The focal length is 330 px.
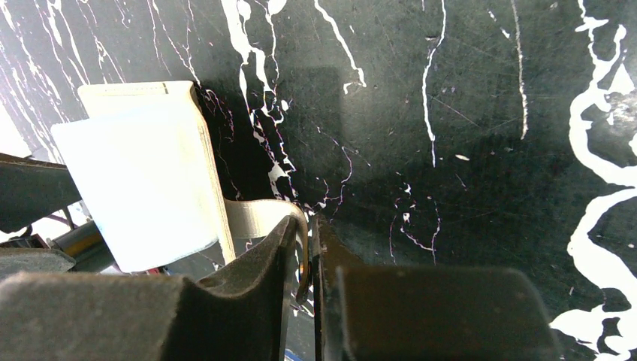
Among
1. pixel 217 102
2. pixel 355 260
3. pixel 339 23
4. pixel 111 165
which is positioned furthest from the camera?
pixel 217 102

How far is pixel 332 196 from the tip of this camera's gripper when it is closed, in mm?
20

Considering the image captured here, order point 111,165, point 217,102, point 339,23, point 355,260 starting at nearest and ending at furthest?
point 355,260 < point 339,23 < point 111,165 < point 217,102

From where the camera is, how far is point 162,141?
158mm

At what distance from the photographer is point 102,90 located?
7.45 inches

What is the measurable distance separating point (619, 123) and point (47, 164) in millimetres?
271

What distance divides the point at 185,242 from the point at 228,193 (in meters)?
0.044

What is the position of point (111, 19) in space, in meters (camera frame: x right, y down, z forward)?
(-0.132, -0.104, 0.204)

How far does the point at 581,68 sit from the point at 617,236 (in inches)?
1.98

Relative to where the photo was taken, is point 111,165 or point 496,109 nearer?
point 496,109

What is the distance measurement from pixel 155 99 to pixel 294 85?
0.095 m

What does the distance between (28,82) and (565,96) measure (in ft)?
1.631

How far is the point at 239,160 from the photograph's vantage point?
19.0 centimetres

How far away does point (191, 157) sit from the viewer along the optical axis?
0.164 metres

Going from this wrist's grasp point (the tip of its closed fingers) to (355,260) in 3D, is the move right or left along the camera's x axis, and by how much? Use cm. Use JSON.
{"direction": "right", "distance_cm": 1.8}

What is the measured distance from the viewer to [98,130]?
0.150 meters

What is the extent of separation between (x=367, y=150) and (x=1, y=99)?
626 mm

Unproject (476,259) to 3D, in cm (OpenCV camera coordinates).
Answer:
(6.1, 2.9, 12.6)

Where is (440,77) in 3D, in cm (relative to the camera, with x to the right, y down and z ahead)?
(3.9, -3.4, 10.4)

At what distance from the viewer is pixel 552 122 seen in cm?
9.1

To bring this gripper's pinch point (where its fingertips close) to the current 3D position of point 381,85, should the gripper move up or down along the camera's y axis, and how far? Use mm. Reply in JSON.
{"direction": "up", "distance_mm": 53}

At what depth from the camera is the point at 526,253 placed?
4.42 inches

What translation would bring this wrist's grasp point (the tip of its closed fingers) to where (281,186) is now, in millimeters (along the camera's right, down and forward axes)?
(-13, -16, 28)

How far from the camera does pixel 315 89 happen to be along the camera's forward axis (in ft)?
0.442

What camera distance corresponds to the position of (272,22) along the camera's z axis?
0.435 feet

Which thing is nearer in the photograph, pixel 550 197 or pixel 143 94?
pixel 550 197
